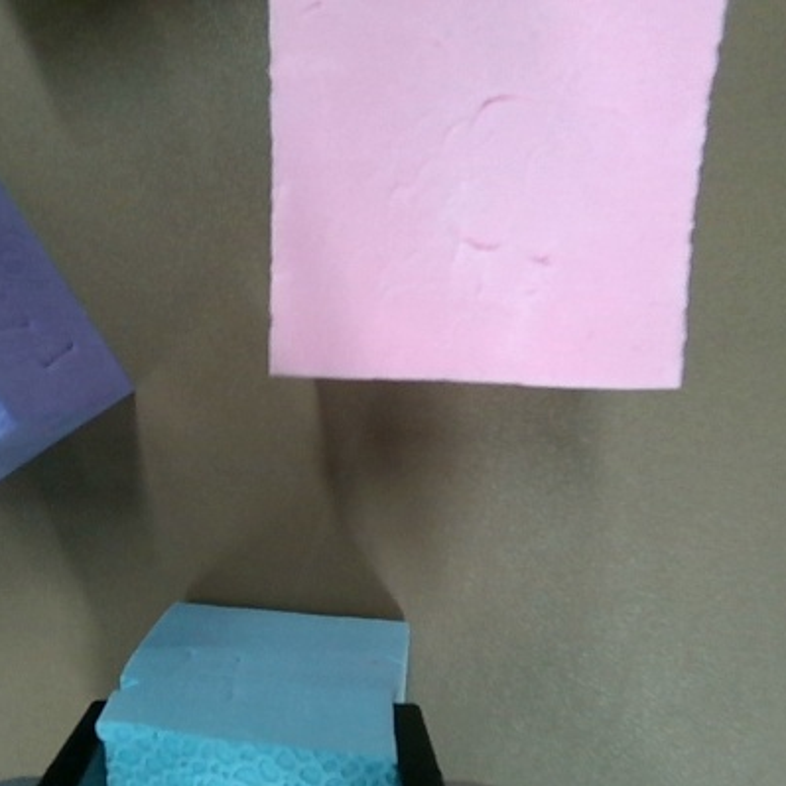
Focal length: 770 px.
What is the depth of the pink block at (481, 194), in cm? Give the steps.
Physical size ≈ 6.1 cm
Opposite edges: (274, 194), (696, 194)
Apparent size = 696 - 274 = 422 px
Depth = focal length × physical size / apparent size = 770 × 6.1 / 422 = 11.1 cm
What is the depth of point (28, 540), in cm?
19.7
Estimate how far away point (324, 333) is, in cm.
11.8
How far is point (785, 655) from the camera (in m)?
0.180
